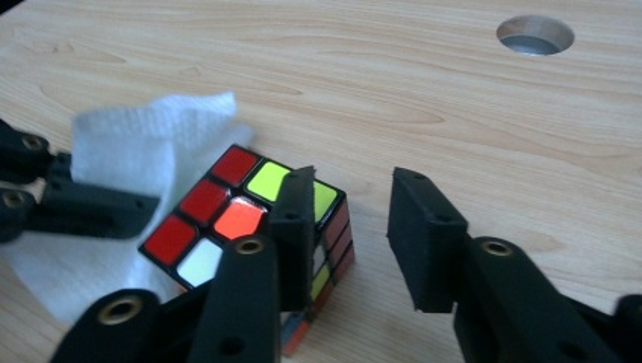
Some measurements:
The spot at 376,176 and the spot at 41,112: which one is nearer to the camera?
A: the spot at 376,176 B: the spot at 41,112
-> A
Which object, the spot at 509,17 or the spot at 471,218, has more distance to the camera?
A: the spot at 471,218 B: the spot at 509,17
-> B
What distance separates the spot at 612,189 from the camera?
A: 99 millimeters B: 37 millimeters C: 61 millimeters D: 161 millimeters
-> D
